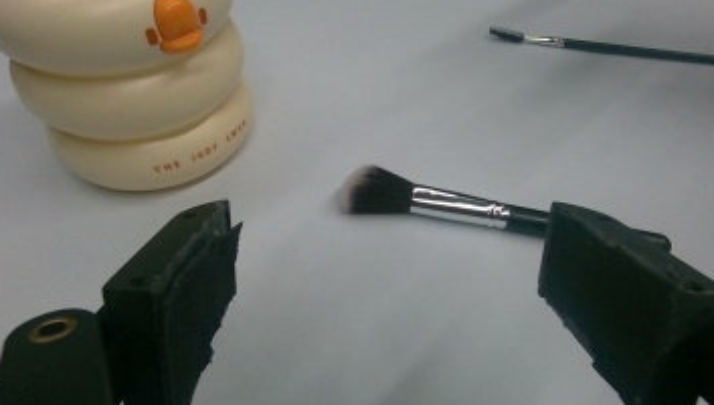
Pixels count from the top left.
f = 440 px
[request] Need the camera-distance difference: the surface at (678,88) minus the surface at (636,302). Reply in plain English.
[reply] Close to 9.2 inches.
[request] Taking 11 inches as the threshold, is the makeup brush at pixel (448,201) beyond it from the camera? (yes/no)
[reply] no
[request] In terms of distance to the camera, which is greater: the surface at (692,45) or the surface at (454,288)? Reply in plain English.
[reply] The surface at (692,45) sits farther back.
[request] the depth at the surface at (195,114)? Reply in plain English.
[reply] Maybe 7.7 inches.
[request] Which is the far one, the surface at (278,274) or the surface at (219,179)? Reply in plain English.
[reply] The farther one is the surface at (219,179).
